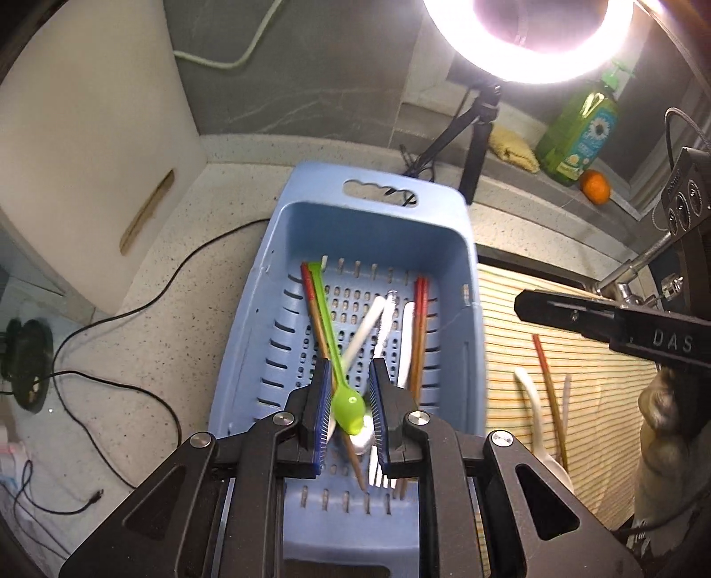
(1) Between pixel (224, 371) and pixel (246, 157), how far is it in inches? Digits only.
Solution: 13.2
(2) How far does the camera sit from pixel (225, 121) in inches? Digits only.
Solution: 12.1
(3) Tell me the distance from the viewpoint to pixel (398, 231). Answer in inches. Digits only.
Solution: 9.8
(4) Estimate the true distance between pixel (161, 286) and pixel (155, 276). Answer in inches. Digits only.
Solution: 0.8
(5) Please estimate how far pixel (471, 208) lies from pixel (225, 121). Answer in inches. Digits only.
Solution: 15.7
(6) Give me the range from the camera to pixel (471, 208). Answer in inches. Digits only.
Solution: 15.4
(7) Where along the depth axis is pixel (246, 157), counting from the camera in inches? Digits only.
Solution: 14.0
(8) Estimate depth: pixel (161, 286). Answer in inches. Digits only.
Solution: 10.1
